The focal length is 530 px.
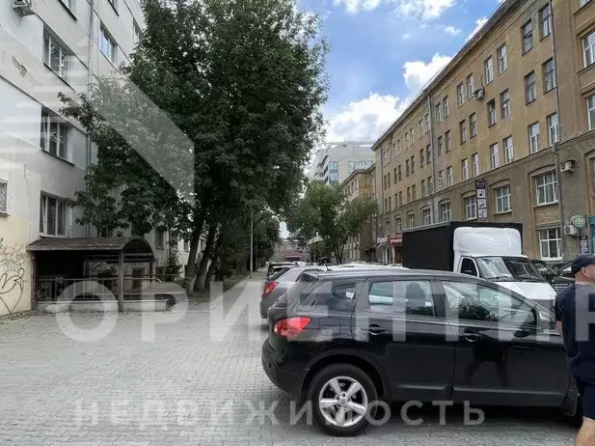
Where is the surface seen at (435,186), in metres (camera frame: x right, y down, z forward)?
(12.21, -3.19, 47.73)

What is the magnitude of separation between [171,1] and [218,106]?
17.8 ft

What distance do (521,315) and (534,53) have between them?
31.4 m

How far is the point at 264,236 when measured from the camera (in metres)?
56.5

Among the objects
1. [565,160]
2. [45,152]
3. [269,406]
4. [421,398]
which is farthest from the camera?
[565,160]

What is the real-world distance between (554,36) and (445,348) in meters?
30.2

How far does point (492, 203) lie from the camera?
37244 mm

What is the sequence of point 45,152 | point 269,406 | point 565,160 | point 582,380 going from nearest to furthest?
point 582,380 → point 269,406 → point 45,152 → point 565,160

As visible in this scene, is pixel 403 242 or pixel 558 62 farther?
pixel 558 62

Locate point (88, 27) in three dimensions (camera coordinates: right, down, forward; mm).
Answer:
(-9013, -8384, 22461)

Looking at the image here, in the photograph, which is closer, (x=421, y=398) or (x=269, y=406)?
(x=421, y=398)

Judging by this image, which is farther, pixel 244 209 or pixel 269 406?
pixel 244 209

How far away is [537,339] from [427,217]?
4611 centimetres

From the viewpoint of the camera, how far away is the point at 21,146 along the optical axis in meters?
15.8

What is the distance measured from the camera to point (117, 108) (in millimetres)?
18715

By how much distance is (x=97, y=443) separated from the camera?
4607mm

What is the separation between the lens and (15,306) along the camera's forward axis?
49.6 feet

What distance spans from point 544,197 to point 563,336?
3015 centimetres

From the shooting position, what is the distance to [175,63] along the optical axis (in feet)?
68.8

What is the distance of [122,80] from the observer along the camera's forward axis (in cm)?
1989

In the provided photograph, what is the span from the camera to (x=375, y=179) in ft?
231

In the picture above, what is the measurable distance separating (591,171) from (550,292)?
18.9 m

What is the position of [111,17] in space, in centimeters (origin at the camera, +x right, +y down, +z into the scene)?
(-920, -1009, 2582)
